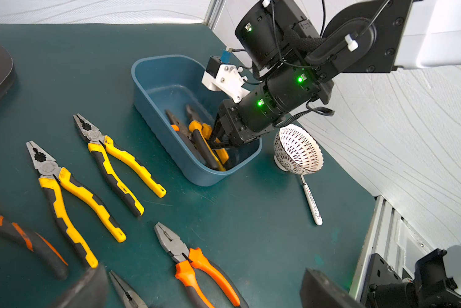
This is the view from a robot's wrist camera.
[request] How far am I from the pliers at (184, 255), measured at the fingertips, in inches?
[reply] 8 in
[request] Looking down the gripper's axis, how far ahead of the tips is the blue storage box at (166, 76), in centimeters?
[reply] 38 cm
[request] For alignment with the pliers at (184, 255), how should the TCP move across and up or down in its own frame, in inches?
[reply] 1 in left, 5 in down
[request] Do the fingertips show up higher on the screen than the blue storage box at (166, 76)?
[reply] no
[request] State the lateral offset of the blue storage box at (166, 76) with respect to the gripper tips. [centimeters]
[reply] 8 cm left
